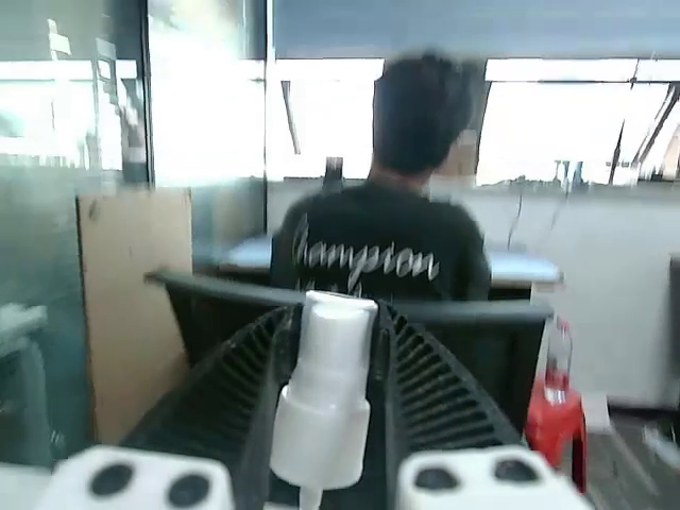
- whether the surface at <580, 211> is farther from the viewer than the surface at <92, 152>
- yes
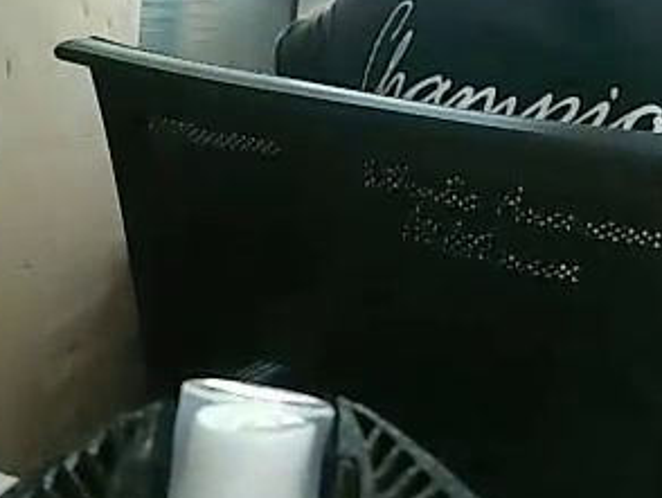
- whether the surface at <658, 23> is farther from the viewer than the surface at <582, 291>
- yes
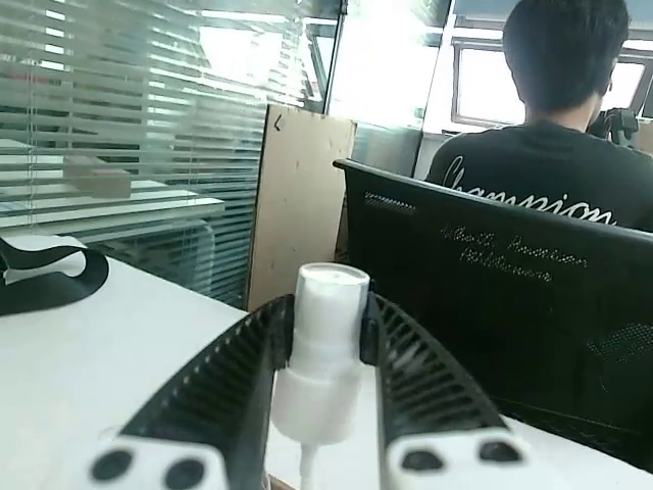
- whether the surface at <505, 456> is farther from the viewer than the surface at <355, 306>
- no
